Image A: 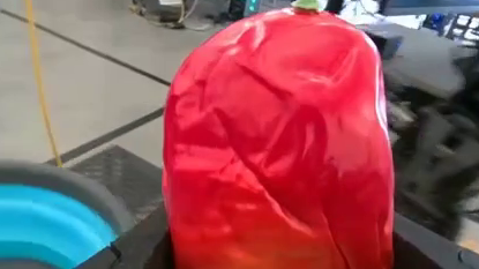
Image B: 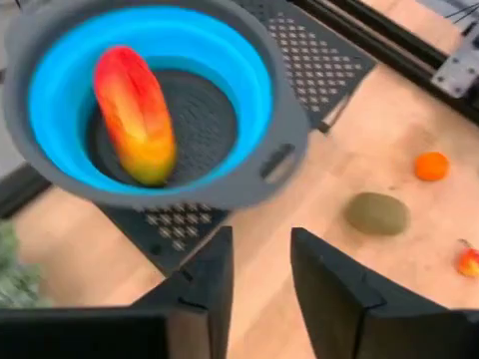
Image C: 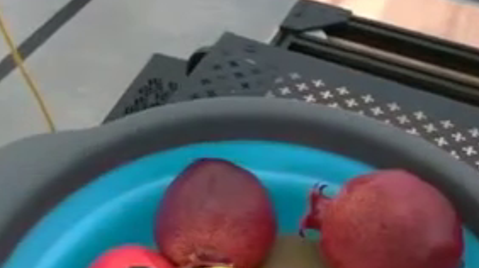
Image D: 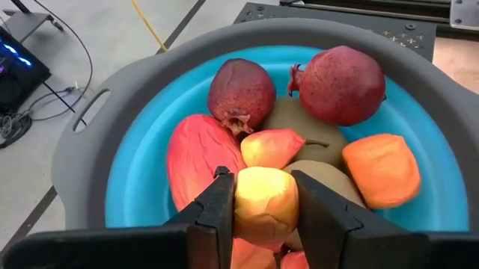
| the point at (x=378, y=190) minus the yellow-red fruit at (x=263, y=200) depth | 3 cm |
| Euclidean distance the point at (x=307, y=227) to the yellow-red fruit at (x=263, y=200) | 2 cm |
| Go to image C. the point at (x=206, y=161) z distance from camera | 20 cm |
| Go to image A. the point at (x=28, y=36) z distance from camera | 336 cm |
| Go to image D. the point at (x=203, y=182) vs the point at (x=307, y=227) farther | the point at (x=203, y=182) |
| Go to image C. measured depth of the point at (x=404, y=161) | 21 cm |
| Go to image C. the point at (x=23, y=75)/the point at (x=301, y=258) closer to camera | the point at (x=301, y=258) |
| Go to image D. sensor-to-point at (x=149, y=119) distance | 16 cm |
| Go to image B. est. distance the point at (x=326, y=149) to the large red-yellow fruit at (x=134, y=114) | 31 cm |
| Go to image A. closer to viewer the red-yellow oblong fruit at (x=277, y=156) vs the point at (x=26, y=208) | the red-yellow oblong fruit at (x=277, y=156) |
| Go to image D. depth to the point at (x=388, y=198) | 11 cm |
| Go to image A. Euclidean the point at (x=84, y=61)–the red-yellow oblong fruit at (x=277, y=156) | 336 cm |
